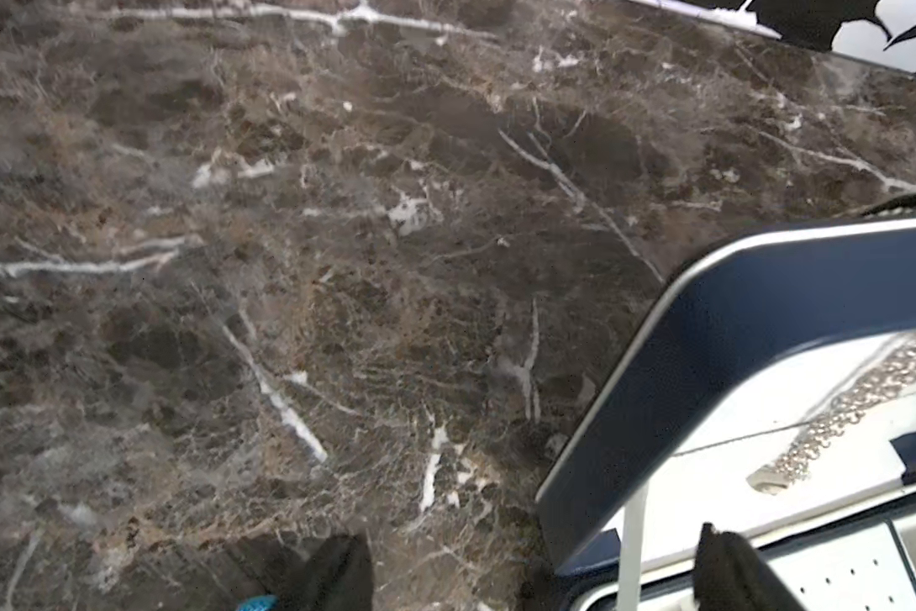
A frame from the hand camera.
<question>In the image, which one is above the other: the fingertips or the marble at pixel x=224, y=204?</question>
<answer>In the image, the marble at pixel x=224, y=204 is above the fingertips.</answer>
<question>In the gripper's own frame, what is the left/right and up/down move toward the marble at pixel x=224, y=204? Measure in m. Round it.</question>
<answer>The gripper should go 0.18 m to the left and 0.04 m down.</answer>
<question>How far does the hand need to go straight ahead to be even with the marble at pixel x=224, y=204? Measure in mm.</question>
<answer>Something like 235 mm.</answer>
